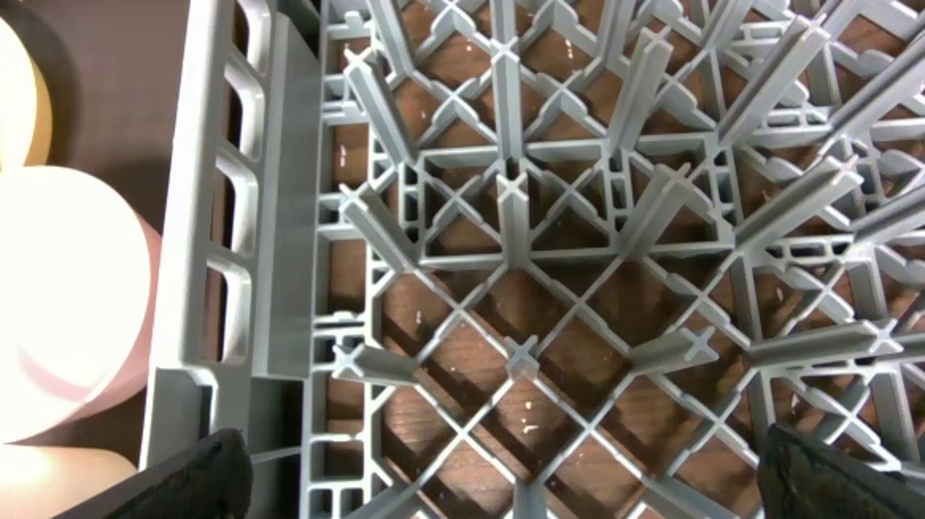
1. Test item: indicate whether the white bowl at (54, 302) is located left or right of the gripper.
The white bowl at (54, 302)? left.
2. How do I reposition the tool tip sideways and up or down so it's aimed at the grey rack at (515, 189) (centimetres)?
The move is 0.6 cm right and 3.0 cm up.
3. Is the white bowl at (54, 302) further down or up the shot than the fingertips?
The white bowl at (54, 302) is further up in the shot.
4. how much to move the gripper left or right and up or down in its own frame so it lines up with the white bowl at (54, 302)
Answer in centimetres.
The alignment correction needed for the white bowl at (54, 302) in the end effector's frame is 22.4 cm left and 4.5 cm down.
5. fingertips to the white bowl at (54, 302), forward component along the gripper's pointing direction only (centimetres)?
Approximately 15.8 cm.
